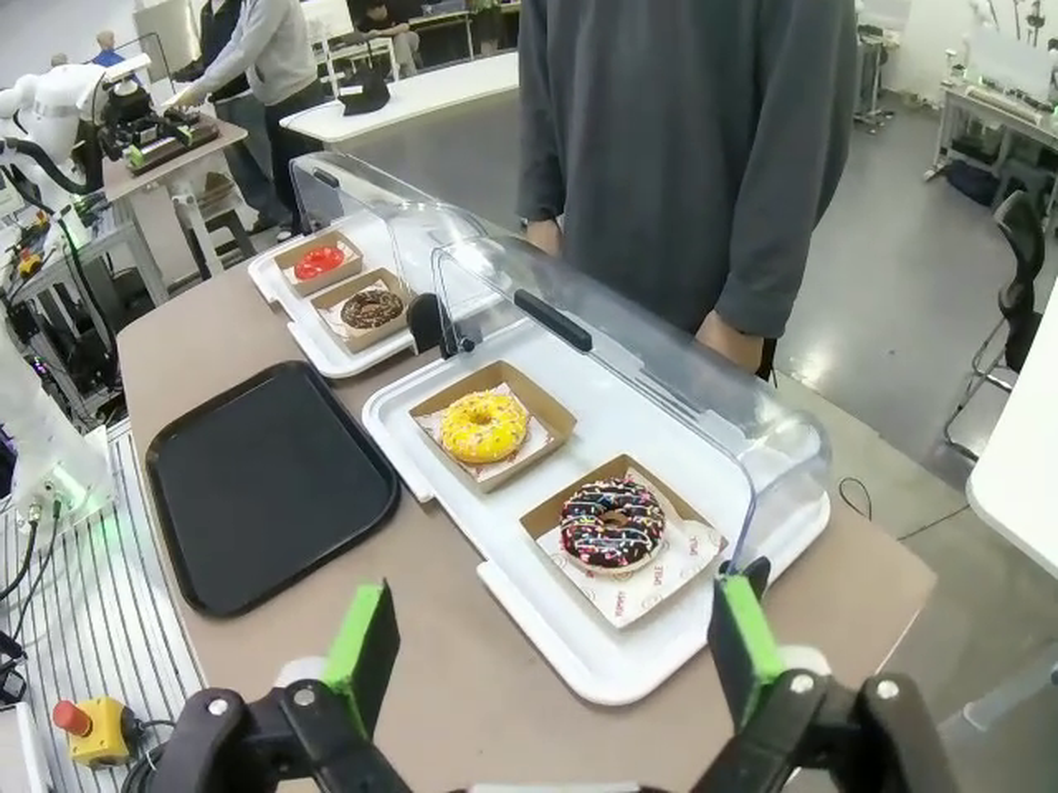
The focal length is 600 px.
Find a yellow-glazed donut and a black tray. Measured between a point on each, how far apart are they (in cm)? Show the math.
Yellow-glazed donut: at (483, 427), depth ≈ 60.5 cm
Black tray: at (265, 483), depth ≈ 63.6 cm
Offset in the image plane ≈ 26.5 cm
Depth offset = 63.6 - 60.5 = 3.1 cm
Distance = √(offset in the image plane² + depth offset²) = √(26.5² + 3.1²) = 26.7 cm
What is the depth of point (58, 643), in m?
0.617
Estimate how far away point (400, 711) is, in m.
0.440
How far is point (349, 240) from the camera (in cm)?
99.5
